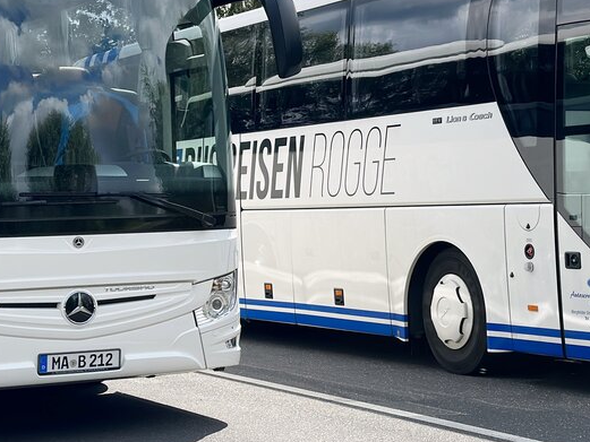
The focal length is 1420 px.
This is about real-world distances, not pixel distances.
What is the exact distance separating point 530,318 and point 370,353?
3976 millimetres

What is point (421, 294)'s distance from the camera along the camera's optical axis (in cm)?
1316

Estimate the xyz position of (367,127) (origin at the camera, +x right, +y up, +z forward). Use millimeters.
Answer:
(703, 911, 13741)

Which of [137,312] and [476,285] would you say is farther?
[476,285]

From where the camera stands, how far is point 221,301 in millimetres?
9721

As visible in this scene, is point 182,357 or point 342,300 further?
point 342,300

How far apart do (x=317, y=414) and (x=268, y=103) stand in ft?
19.5

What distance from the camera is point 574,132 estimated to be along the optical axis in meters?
10.7

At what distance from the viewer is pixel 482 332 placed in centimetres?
1206

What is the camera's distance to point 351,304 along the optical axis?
14143mm

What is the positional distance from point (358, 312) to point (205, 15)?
16.5 feet

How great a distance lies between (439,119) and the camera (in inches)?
493

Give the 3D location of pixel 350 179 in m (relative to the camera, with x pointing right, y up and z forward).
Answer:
(0.55, 0.42, 14.09)

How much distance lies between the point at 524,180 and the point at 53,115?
160 inches

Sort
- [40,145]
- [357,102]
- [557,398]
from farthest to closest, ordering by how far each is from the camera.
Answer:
[357,102]
[557,398]
[40,145]

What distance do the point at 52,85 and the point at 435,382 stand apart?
4740 millimetres

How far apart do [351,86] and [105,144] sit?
5257 millimetres

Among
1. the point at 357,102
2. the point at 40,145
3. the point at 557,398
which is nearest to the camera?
the point at 40,145

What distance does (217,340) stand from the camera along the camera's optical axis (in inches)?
381

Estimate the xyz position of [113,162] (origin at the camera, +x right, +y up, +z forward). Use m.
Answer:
(-1.17, 0.38, 9.22)

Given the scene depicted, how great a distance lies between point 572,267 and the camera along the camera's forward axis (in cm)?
1076

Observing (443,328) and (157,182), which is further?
(443,328)

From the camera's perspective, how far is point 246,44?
1654cm
